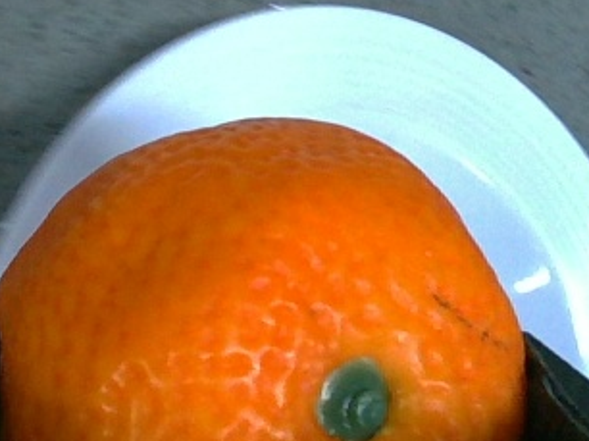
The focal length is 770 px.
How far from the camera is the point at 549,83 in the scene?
0.307 metres

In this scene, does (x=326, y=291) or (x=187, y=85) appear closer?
(x=326, y=291)

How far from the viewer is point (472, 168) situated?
0.240m

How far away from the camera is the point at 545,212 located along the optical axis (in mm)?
249

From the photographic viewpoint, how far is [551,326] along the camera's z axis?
251mm

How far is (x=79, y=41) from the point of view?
0.667ft

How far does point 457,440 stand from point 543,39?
0.837ft

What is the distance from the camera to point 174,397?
2.96 inches

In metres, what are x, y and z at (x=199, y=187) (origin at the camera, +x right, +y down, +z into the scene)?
(-0.011, -0.004, 0.086)

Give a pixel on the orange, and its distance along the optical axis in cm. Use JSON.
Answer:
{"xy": [256, 384], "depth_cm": 7.6}

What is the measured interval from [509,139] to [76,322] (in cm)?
18.9

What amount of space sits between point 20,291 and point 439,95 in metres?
0.166

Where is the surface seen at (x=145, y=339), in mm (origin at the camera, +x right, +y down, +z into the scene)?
(-15, 12, 77)

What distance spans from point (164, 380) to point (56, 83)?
142mm

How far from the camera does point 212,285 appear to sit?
78mm

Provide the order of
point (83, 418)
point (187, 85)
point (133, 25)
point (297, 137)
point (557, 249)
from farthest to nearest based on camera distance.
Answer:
1. point (557, 249)
2. point (133, 25)
3. point (187, 85)
4. point (297, 137)
5. point (83, 418)

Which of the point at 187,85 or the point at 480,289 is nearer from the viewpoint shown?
the point at 480,289

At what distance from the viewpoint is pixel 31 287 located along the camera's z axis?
87mm

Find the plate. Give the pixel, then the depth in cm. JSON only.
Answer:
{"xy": [584, 247], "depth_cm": 25.3}
